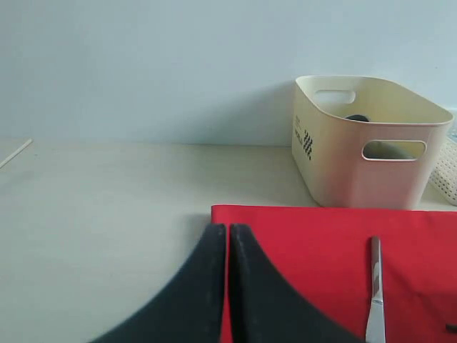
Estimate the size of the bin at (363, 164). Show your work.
True size ≈ 23.9 cm
Edge pixels: (292, 140), (440, 144)
Size in the image = √((440 - 292)² + (144 - 140)²) = 148 px
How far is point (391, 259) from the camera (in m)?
0.41
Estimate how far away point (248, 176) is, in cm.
59.8
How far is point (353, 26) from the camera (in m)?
0.61
